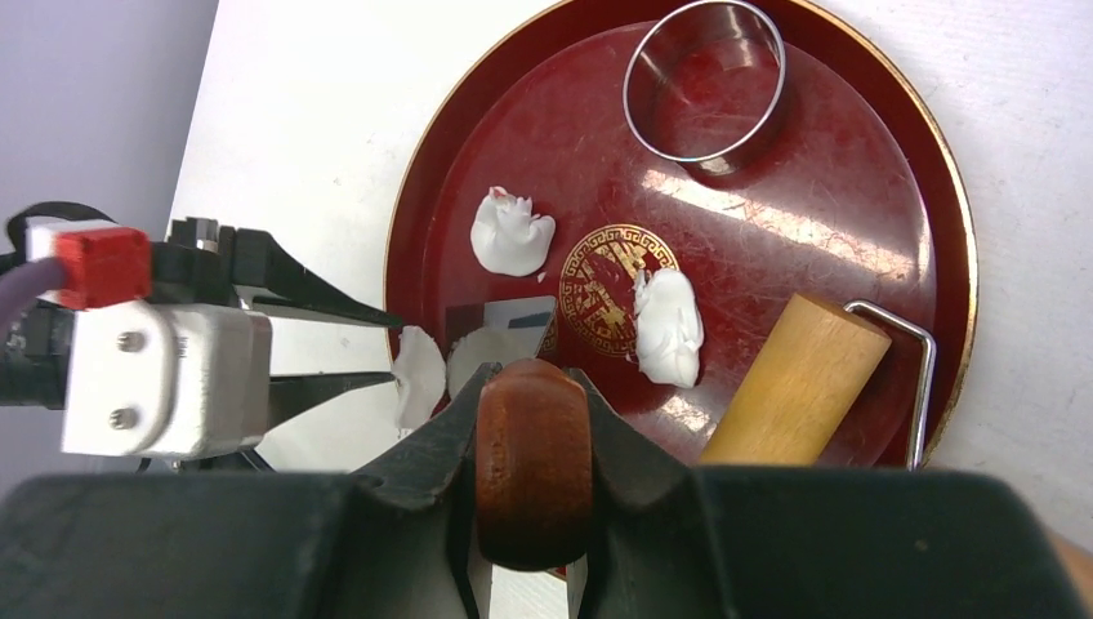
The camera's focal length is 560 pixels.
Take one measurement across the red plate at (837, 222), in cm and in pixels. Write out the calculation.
Real size ~ 29.6 cm
Opposite edges: (392, 231), (971, 231)
Apparent size = 971 - 392 = 579 px
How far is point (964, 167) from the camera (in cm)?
22.2
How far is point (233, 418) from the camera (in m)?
0.15
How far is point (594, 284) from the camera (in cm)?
30.4
